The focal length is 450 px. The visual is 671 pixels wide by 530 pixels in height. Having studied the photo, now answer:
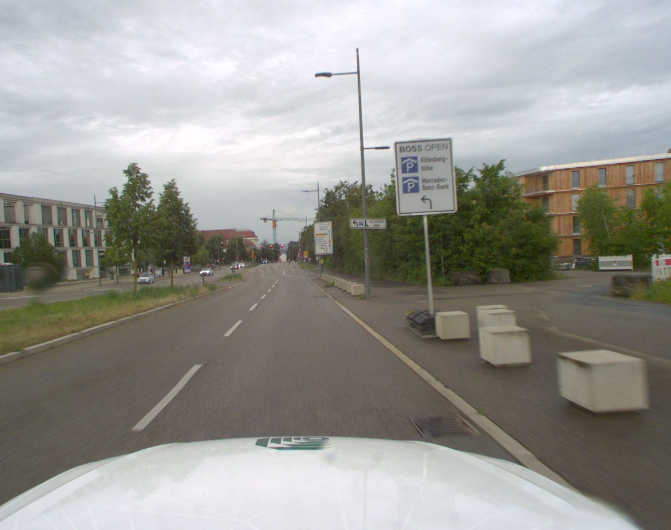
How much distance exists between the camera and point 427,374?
20.8 feet

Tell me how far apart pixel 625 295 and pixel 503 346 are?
11.0 meters

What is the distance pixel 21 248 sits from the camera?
5317 cm

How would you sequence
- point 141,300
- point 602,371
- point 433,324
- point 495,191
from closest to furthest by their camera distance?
1. point 602,371
2. point 433,324
3. point 141,300
4. point 495,191

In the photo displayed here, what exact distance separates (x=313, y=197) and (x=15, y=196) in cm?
5432

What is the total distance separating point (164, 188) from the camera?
2836 cm

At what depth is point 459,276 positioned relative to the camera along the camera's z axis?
23136 millimetres

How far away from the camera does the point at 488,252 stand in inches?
922

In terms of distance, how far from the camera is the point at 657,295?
13.7 metres

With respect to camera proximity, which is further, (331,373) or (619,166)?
(619,166)

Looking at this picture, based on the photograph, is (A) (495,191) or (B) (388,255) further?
(B) (388,255)

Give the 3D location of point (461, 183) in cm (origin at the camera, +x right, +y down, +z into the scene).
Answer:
(654, -431, 2496)

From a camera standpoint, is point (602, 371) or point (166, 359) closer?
point (602, 371)

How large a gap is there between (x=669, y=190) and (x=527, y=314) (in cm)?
3183

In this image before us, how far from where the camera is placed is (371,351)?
323 inches

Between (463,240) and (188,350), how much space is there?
62.6 feet

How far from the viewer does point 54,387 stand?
5628mm

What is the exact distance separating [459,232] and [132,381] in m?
21.7

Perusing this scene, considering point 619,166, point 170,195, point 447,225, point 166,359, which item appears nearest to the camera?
point 166,359

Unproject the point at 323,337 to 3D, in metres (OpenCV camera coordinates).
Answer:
(-0.33, 1.55, 9.73)

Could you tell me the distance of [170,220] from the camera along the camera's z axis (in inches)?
1100

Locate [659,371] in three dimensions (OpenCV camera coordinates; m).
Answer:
(3.90, 1.29, 5.98)

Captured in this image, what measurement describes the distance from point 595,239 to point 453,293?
22143 millimetres
